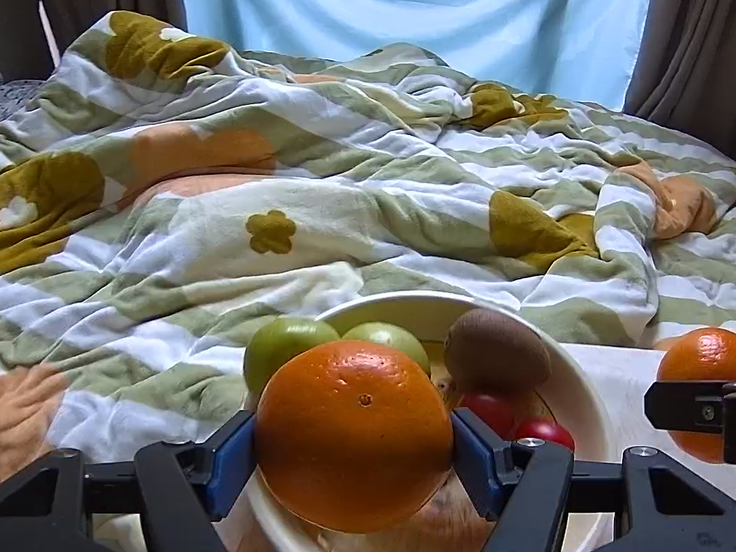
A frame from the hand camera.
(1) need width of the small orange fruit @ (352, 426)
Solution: The physical width of the small orange fruit @ (352, 426) comes out to 51 mm.
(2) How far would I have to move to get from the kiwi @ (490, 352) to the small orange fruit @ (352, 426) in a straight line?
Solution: The real-world distance between the kiwi @ (490, 352) and the small orange fruit @ (352, 426) is approximately 163 mm.
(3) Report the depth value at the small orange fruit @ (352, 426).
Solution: The distance between the lens and the small orange fruit @ (352, 426) is 121 mm.
